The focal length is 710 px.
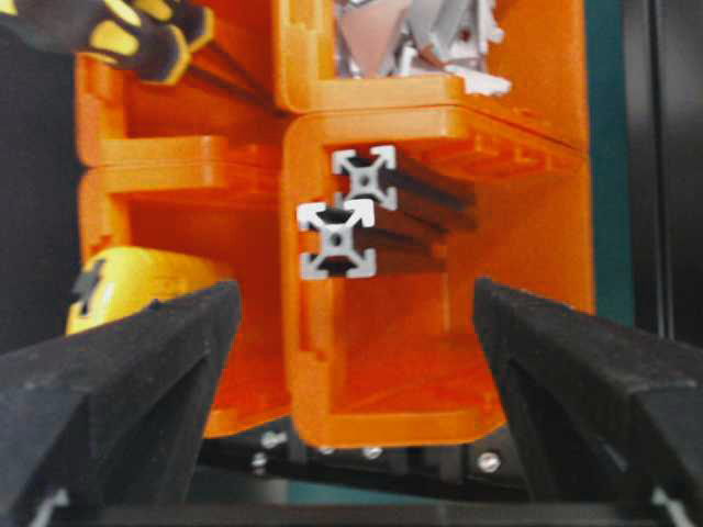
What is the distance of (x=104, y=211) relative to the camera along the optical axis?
11.01 inches

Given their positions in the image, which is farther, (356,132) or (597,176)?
(597,176)

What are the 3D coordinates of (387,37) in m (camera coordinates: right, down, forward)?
(0.014, -0.083, 0.250)

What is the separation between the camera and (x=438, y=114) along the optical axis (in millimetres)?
228

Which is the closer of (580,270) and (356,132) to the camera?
(356,132)

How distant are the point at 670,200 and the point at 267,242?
0.651 feet

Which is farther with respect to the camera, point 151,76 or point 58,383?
point 151,76

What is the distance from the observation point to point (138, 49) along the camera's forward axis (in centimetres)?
26.5

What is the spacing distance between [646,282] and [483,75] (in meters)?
0.12

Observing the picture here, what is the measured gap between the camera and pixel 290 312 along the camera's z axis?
9.42 inches

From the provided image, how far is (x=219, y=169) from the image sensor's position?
27.8 cm

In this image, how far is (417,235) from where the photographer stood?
0.854 feet

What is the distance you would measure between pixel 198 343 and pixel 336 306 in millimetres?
111

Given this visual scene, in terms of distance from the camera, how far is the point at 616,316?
33.8 cm

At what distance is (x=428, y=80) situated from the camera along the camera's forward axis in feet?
0.75

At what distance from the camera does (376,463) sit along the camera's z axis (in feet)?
1.31

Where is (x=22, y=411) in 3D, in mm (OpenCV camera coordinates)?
(-37, 16, 82)

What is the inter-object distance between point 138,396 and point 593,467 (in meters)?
0.07

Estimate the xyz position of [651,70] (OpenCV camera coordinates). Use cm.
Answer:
(14.3, -9.5, 33.4)

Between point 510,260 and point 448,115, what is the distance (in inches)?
5.49

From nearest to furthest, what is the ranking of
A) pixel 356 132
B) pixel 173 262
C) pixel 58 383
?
pixel 58 383 < pixel 356 132 < pixel 173 262

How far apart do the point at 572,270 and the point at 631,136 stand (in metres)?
0.07

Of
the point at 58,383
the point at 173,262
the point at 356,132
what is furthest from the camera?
the point at 173,262
